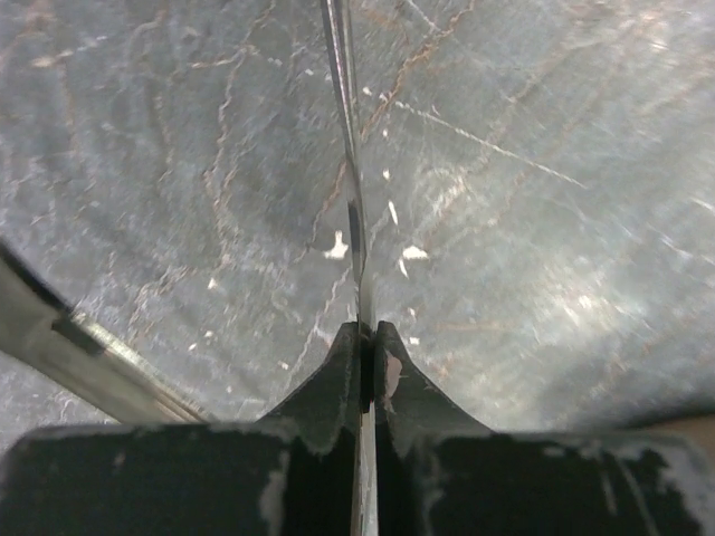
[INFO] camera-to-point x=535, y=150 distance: 13.2 cm
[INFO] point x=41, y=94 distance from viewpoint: 12.7 cm
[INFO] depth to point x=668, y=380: 19.7 cm
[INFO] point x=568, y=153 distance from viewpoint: 13.3 cm
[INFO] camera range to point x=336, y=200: 14.5 cm
